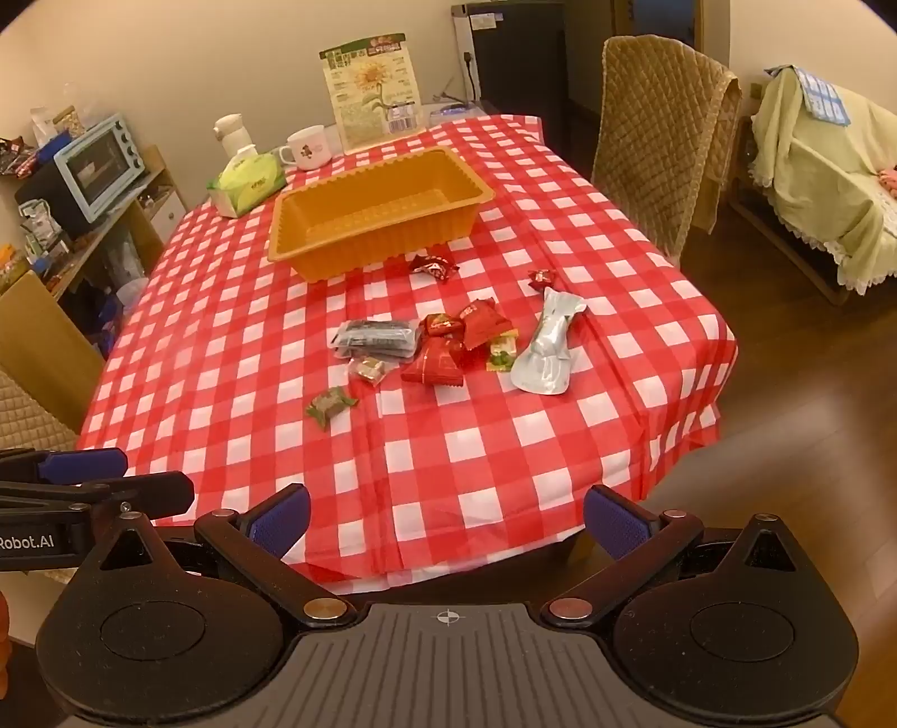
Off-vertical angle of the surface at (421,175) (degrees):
14
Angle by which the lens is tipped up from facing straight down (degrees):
41
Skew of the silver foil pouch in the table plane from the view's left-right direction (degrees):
69
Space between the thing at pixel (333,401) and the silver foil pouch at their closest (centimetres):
13.8
